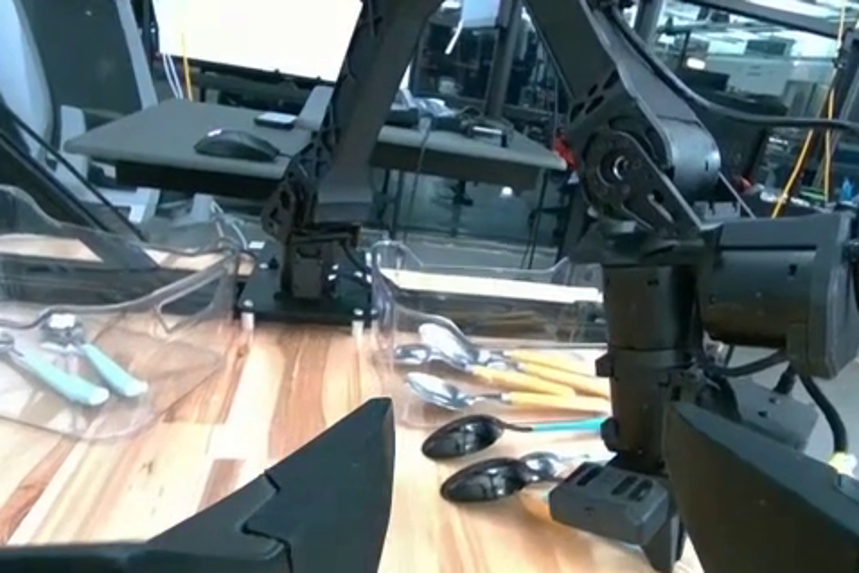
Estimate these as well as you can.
> How far ahead, along the approach direction, is the gold handle at [507, 379] from the gripper fingers?
0.395 meters.
> if the hand moves 0.1 meters straight ahead, does it still fall short of the light-blue handle at [121, 379]
Yes.
> What lateral offset do the fingertips have to make up to be aligned with the light-blue handle at [121, 379]?
0.282 meters left.
